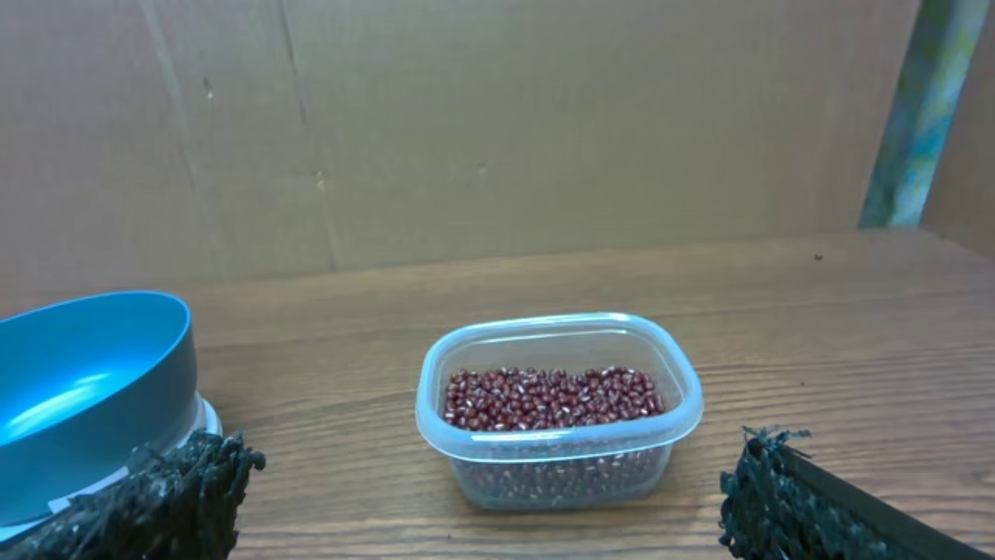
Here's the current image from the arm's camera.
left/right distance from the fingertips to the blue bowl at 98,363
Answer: Best guess: 293 millimeters left.
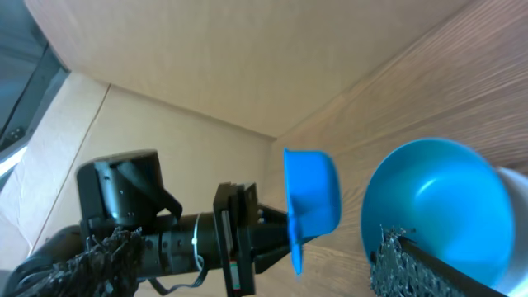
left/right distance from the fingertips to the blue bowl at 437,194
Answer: Best guess: 207 millimeters right.
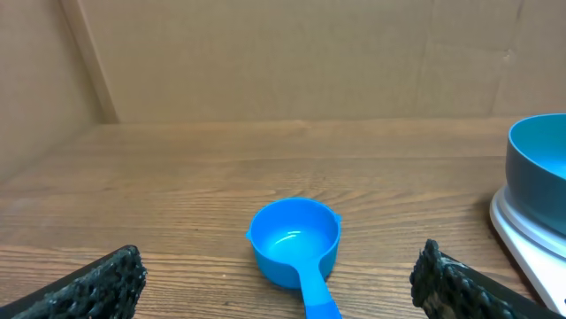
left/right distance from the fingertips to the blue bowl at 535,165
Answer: Best guess: 214 millimeters right.
